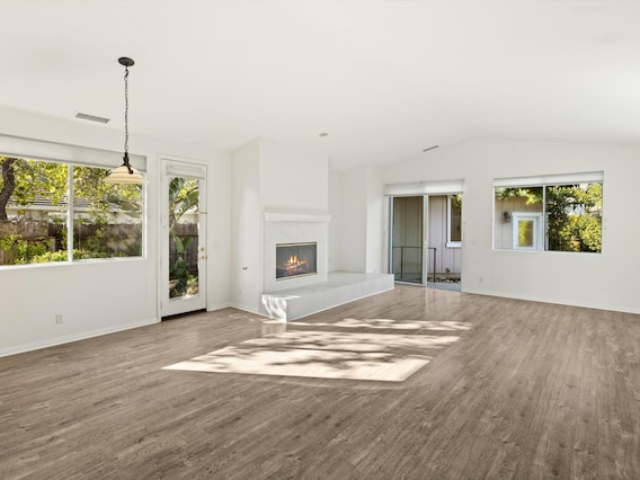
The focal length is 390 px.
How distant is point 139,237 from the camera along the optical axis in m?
5.58

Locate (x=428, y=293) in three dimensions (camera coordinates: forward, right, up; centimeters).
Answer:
(831, 230, -113)

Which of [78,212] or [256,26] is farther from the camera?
[78,212]

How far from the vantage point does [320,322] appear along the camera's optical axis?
5785mm

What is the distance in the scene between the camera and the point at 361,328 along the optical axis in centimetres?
547

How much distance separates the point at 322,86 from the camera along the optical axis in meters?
4.84

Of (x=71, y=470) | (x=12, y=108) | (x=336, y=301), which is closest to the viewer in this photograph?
(x=71, y=470)

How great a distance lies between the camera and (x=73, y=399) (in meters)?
3.23

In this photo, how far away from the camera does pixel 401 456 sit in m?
2.46

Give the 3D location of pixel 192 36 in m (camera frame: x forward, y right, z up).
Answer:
(3.43, -1.12, 1.78)

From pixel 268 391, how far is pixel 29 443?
66.4 inches

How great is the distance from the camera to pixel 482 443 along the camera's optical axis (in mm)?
2612

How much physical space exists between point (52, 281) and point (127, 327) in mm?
1153

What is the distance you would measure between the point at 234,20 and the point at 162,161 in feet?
9.95

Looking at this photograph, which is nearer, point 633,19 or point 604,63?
point 633,19

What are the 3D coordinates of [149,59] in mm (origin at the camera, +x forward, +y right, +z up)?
(3649, -1595, 1689)

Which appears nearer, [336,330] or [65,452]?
[65,452]

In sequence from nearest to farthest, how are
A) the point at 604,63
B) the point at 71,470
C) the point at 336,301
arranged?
the point at 71,470 → the point at 604,63 → the point at 336,301

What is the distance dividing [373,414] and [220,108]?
4.04m

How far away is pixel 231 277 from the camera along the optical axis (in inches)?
268

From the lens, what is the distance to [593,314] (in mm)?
6425

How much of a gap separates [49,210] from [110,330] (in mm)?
1708

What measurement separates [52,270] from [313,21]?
4051 millimetres
